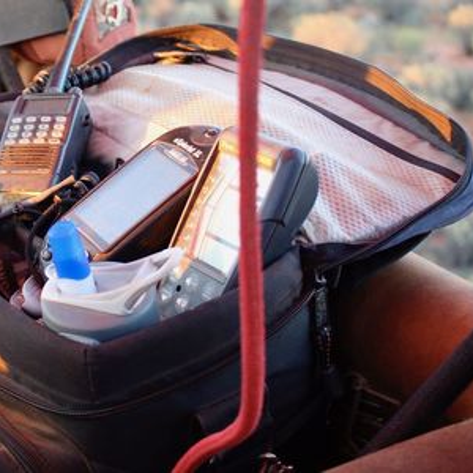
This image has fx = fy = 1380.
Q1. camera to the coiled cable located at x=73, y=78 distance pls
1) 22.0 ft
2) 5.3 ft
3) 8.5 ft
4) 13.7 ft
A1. 2

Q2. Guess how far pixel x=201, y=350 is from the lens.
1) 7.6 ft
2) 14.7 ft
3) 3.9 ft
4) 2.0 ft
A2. 3

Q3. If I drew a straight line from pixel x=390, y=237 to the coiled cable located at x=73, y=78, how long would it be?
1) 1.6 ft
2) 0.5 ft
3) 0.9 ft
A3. 1

